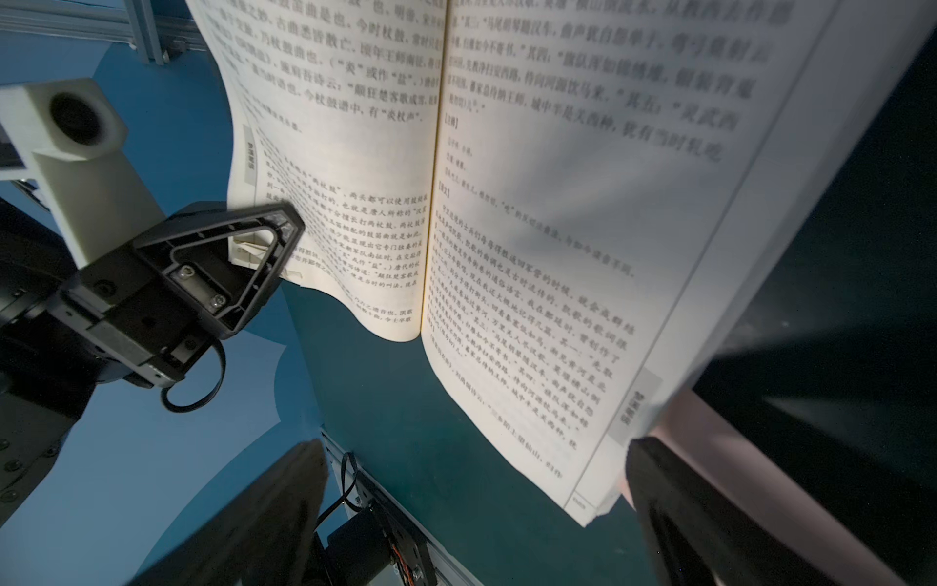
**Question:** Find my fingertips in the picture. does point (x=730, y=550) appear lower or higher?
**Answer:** lower

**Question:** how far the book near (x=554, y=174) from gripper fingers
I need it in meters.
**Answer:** 0.089m

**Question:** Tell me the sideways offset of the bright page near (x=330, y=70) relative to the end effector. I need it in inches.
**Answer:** 1.9in to the left

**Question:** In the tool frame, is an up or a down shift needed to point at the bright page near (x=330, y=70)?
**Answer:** up

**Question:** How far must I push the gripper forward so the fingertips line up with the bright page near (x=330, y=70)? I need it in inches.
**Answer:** 2.6in

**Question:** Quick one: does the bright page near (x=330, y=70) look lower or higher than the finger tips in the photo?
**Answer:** higher

